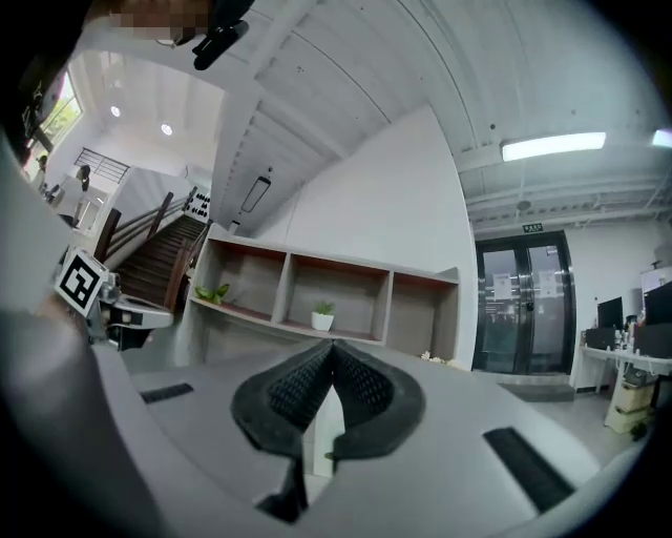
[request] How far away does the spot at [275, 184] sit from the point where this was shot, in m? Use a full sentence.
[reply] The distance from the camera to the spot at [275, 184] is 2.422 m.
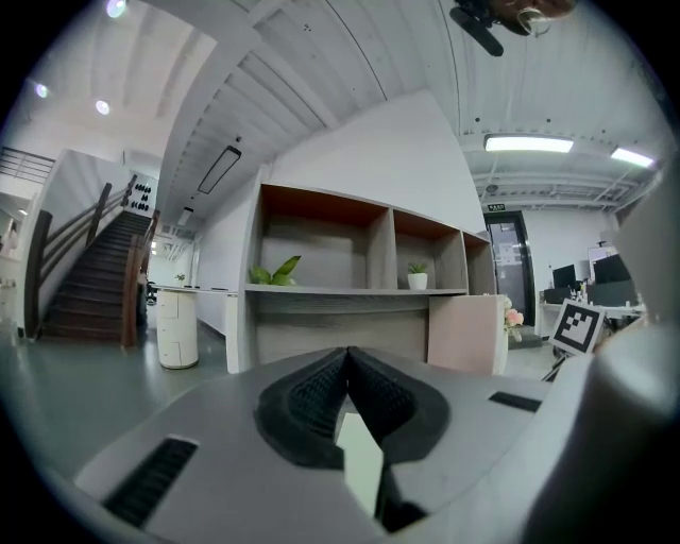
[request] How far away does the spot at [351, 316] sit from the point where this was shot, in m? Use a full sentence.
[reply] The distance from the camera to the spot at [351, 316] is 0.442 m.
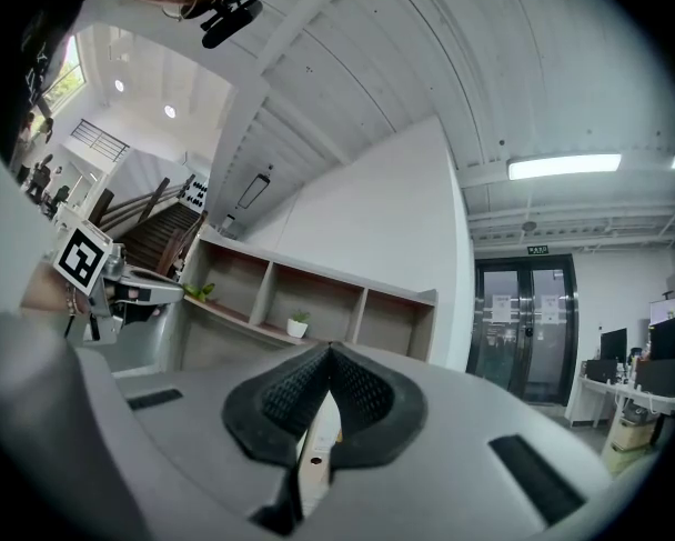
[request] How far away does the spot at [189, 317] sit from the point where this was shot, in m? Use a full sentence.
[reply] The distance from the camera to the spot at [189, 317] is 0.519 m.
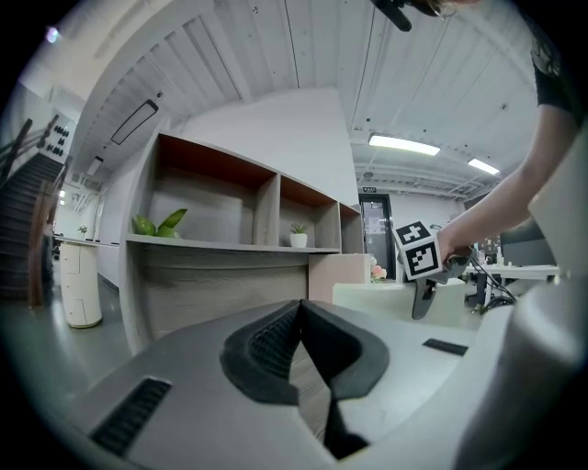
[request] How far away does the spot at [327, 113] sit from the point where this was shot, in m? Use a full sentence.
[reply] The distance from the camera to the spot at [327, 113] is 1.051 m.
